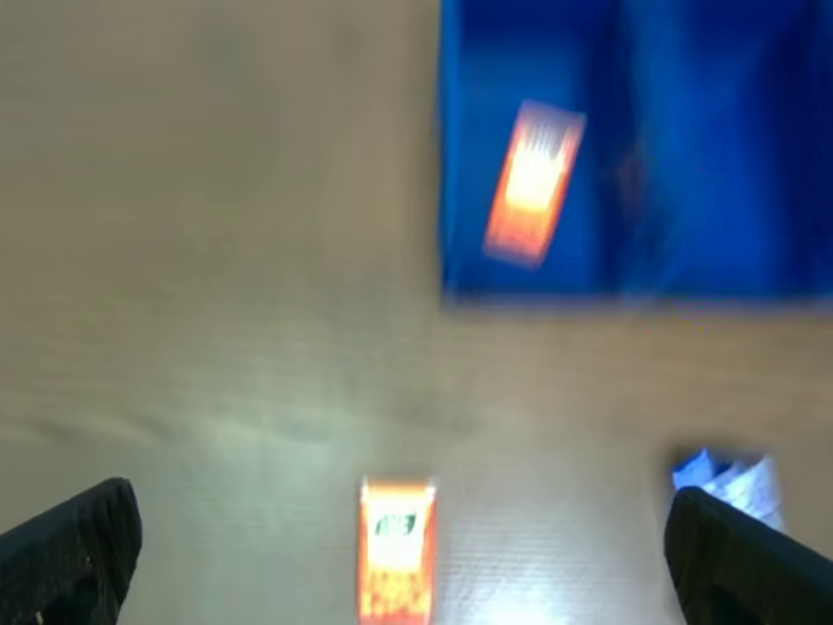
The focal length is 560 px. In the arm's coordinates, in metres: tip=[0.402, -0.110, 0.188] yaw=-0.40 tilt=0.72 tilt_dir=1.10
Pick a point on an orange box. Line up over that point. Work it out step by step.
Orange box: pixel (396, 563)
Where the gripper would land: (390, 478)
Offset right in the picture ≈ 0.004 m
Offset up in the picture ≈ -0.040 m
Picture right, in the arm's axes = (cos(yaw), sin(yaw)) = (cos(-0.40), sin(-0.40)) = (0.921, -0.389)
Picture up, in the arm's axes = (-sin(yaw), cos(yaw)) = (0.389, 0.921)
Move = offset right × picture right + offset up × picture up = 0.004 × (0.921, -0.389) + (-0.040) × (0.389, 0.921) = (-0.012, -0.038) m
Goal = tip + move = (0.402, -0.110) + (-0.012, -0.038) = (0.390, -0.148) m
Length of the move = √((-0.012)² + (-0.038)²) = 0.040 m
Lined up already (within 0.02 m)? 0.040 ≥ 0.02, so no
